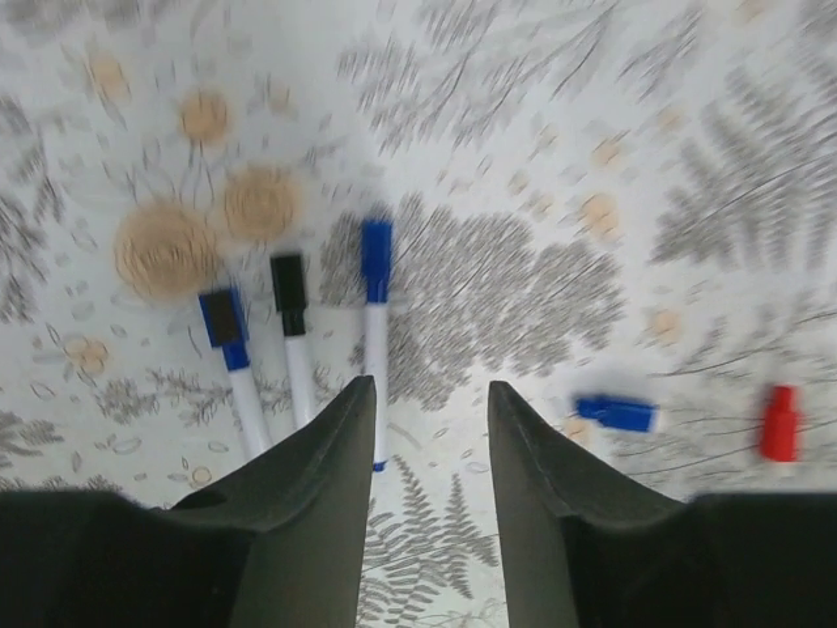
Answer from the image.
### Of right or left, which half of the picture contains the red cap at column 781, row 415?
Right

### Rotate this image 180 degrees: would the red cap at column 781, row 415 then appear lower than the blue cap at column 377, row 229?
No

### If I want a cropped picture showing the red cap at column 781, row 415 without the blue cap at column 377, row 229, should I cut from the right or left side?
Left

